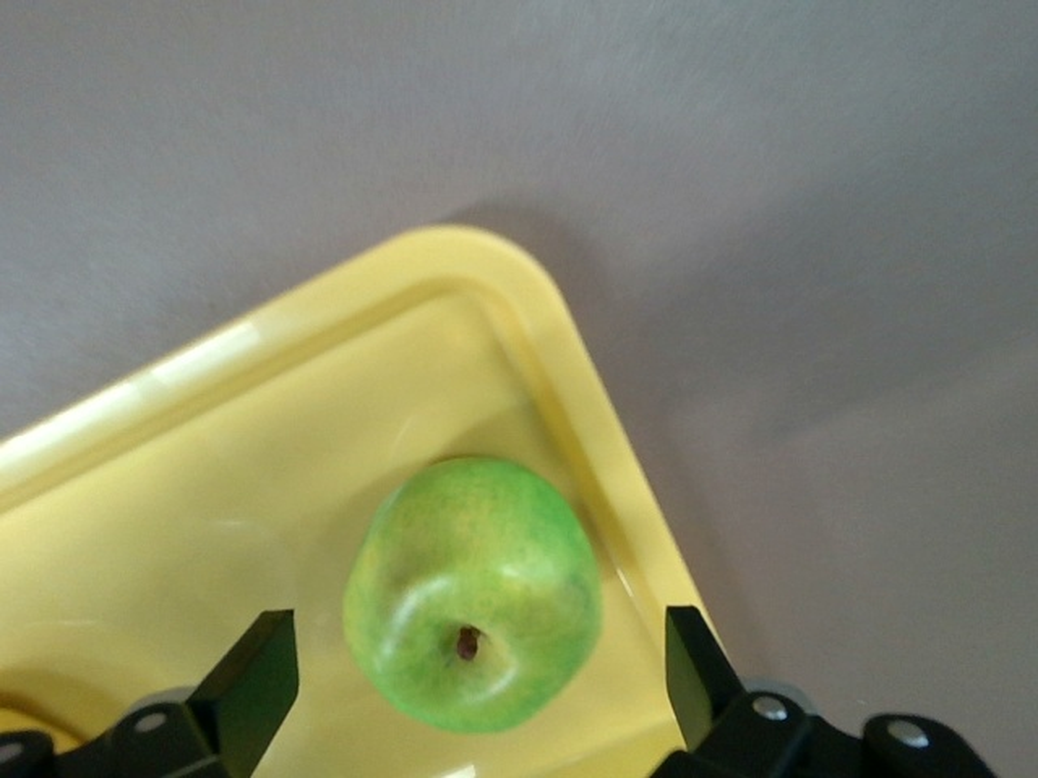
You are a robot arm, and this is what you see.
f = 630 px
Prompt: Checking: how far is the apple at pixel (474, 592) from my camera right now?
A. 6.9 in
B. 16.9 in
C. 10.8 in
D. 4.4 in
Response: A

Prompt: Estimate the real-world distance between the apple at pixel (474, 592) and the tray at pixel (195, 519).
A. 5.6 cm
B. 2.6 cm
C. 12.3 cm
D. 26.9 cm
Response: C

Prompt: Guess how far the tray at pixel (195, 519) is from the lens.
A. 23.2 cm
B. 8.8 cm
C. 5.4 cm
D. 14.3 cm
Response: A

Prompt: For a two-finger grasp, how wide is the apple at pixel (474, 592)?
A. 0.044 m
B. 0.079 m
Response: B

